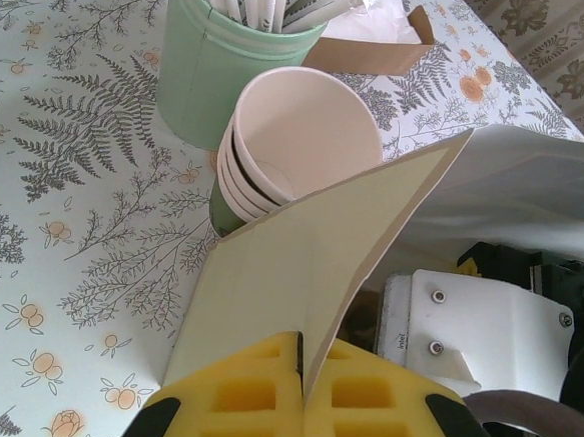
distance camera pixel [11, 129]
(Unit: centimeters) about 30.3 cm
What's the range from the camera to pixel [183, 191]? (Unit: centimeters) about 34.0 cm
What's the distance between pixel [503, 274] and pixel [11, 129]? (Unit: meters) about 0.357 m
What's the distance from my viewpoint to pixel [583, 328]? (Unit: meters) about 0.159 m
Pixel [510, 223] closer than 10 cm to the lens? nope
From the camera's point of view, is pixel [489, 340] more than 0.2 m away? nope
